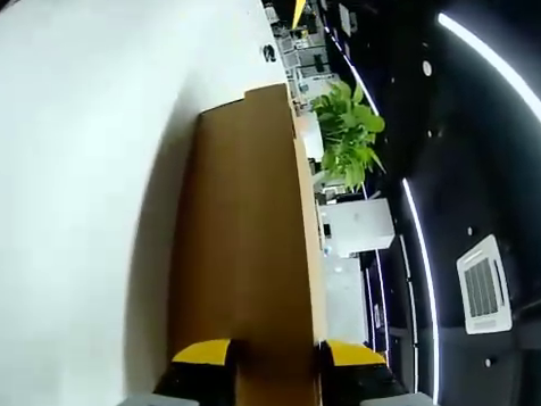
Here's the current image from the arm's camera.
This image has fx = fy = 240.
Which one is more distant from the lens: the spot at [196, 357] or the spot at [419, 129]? The spot at [419, 129]
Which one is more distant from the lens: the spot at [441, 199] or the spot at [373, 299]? The spot at [373, 299]
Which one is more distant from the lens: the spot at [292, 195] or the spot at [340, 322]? The spot at [340, 322]
